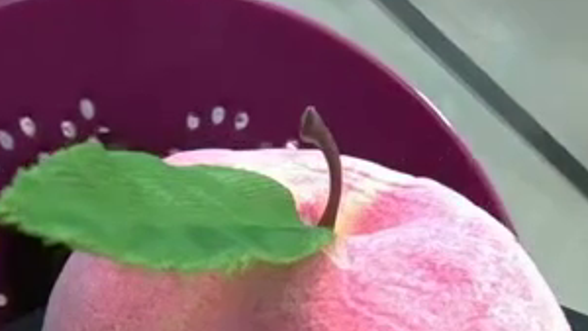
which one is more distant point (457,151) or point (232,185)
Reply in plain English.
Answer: Point (457,151), I'd say.
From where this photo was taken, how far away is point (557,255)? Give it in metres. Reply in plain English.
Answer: Around 1.512 m.
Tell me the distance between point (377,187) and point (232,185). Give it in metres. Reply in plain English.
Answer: That's roughly 0.023 m.
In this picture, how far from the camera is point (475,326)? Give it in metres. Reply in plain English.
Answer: Maybe 0.076 m.
